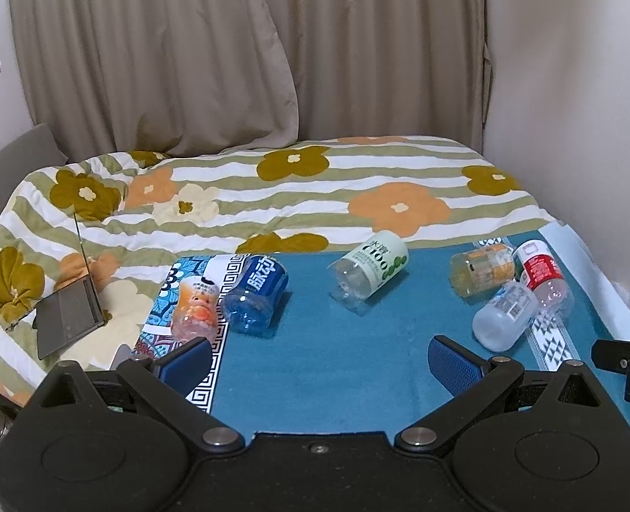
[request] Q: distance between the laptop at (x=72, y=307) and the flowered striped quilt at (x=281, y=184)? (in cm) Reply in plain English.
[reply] The straight-line distance between the laptop at (x=72, y=307) and the flowered striped quilt at (x=281, y=184) is 76.5 centimeters.
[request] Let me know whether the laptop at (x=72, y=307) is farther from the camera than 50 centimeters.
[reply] yep
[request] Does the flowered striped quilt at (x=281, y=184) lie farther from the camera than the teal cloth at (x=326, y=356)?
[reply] yep
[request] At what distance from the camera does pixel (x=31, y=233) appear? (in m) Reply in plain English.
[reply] The camera sees pixel (x=31, y=233) at a depth of 0.862 meters.
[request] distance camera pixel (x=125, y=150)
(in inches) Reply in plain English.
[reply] The estimated depth of pixel (x=125, y=150) from the camera is 56.9 inches.
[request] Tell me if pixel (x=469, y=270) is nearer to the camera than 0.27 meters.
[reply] nope
